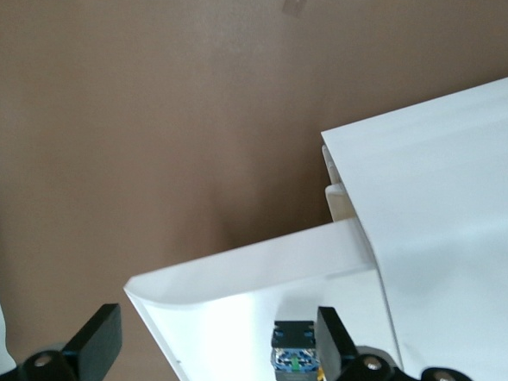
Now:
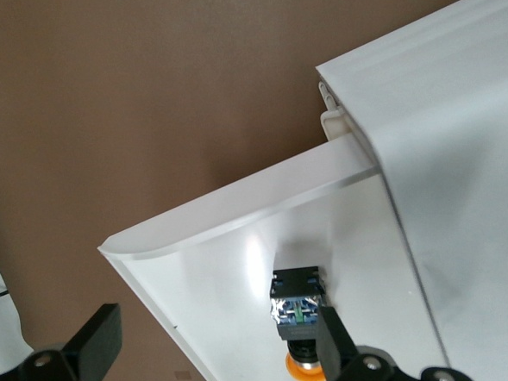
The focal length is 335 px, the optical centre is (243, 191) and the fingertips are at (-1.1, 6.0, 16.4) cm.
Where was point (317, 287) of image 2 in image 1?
[312, 340]
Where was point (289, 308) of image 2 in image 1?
[287, 357]
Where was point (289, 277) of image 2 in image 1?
[288, 328]
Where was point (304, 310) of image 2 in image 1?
[299, 360]
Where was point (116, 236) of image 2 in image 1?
[139, 279]
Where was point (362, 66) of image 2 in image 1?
[364, 150]
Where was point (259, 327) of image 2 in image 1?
[257, 374]
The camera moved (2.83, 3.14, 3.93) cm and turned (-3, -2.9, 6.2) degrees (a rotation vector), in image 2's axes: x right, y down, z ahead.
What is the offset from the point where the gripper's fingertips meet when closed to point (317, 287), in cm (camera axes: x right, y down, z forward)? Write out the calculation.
In image 1: (312, 340)
Lens distortion: small
Corrected for the turn = (312, 340) rotated by (3, 2.9, -6.2) degrees = (343, 312)
Shift in x = 343 − 317 = 26 px
Pixels from centre = 343 − 243 = 100 px
Depth = (focal length × move right − pixels from centre × move ahead) / shift = (335 × 2.83 − 100 × 3.93) / 26 = (948.05 − 393) / 26 = 555.05 / 26 = 21.3 cm
Right of the camera = (x − centre x) × depth / focal length = (317 − 243) × 21.3 / 335 = 4.7 cm
Down from the camera = (y − centre y) × depth / focal length = (287 − 191) × 21.3 / 335 = 6.1 cm
From the fingertips = (right, down, depth) − fingertips = (4.7, 6.1, 21.3) − (-1.1, 6.0, 16.4) = (5.8, 0.1, 4.9) cm
Between the fingers? no
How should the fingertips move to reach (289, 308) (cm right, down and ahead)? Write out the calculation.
In image 1: (287, 357)
Lens distortion: small
Corrected for the turn = (287, 357) rotated by (3, 2.9, -6.2) degrees = (320, 331)
Shift in x = 320 − 289 = 31 px
Pixels from centre = 320 − 243 = 77 px
Depth = (focal length × move right − pixels from centre × move ahead) / shift = (335 × 2.83 − 77 × 3.93) / 31 = (948.05 − 302.61) / 31 = 645.44 / 31 = 20.8 cm
Right of the camera = (x − centre x) × depth / focal length = (289 − 243) × 20.8 / 335 = 2.9 cm
Down from the camera = (y − centre y) × depth / focal length = (308 − 191) × 20.8 / 335 = 7.3 cm
From the fingertips = (right, down, depth) − fingertips = (2.9, 7.3, 20.8) − (-1.1, 6.0, 16.4) = (4.0, 1.3, 4.4) cm
Between the fingers? no
